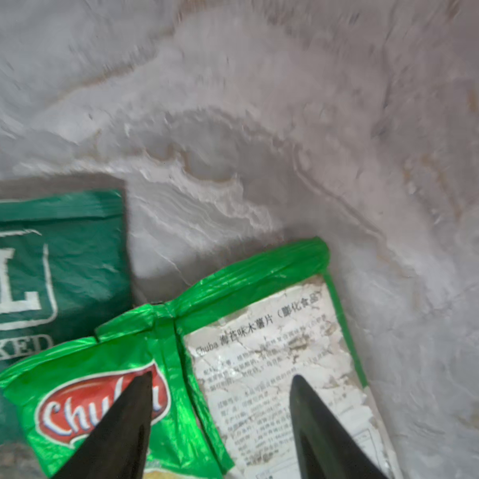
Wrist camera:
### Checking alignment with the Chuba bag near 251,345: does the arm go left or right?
right

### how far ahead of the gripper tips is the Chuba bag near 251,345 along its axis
about 0.025 meters

